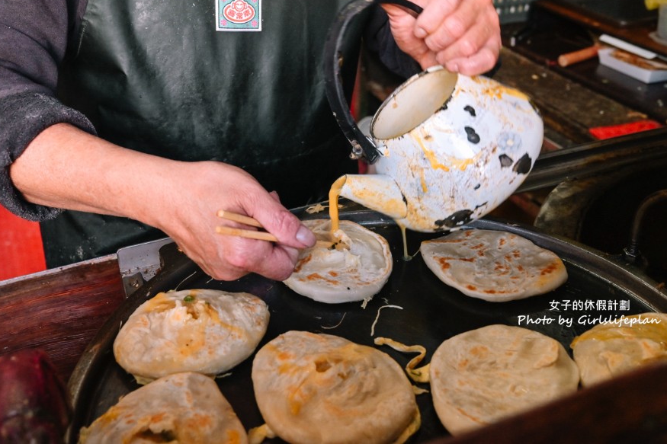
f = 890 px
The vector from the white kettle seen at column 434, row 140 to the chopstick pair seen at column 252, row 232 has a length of 0.18m.
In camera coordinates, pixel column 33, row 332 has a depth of 0.85m.
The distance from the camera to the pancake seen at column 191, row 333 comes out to 0.82m.
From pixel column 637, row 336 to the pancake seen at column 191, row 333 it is 0.40m.
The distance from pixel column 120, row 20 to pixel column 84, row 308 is 0.30m.
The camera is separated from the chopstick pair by 0.75m.
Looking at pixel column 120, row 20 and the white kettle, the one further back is pixel column 120, row 20.
